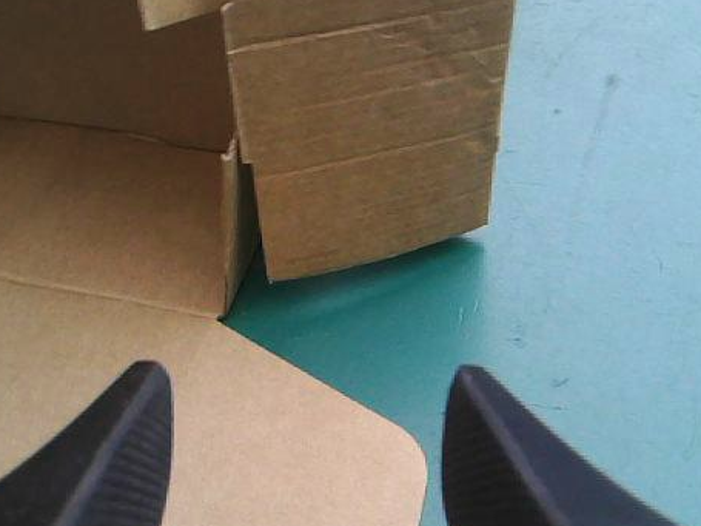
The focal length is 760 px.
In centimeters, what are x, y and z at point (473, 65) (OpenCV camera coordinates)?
(4.4, -7.0, 27.2)

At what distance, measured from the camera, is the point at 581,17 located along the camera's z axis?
44.5cm

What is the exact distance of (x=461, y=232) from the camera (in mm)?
332

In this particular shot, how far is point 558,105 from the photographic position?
0.398 m

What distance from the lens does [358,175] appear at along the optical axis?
0.948 feet

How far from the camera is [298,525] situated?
0.268 meters

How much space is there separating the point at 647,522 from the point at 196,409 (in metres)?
0.235

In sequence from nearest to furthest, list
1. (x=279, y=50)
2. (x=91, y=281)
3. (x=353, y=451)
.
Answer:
(x=279, y=50) → (x=353, y=451) → (x=91, y=281)

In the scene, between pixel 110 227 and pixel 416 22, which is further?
pixel 110 227

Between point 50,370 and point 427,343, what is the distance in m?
0.155

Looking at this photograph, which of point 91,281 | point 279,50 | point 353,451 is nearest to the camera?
point 279,50

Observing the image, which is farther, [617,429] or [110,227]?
[110,227]

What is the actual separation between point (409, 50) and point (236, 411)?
0.149 metres

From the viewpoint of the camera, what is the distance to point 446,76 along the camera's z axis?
0.271 meters

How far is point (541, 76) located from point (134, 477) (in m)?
0.364

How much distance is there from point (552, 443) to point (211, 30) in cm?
27.4

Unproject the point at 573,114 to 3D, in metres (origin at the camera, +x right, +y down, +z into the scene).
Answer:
(0.113, -0.075, 0.393)

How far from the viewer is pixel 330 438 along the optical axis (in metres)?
0.287

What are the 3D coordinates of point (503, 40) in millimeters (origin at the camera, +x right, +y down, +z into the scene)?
(53, -78, 269)

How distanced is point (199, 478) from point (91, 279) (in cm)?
11.0

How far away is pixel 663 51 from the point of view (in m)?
0.419

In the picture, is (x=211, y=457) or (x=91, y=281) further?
(x=91, y=281)

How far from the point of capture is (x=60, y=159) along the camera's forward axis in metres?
0.388
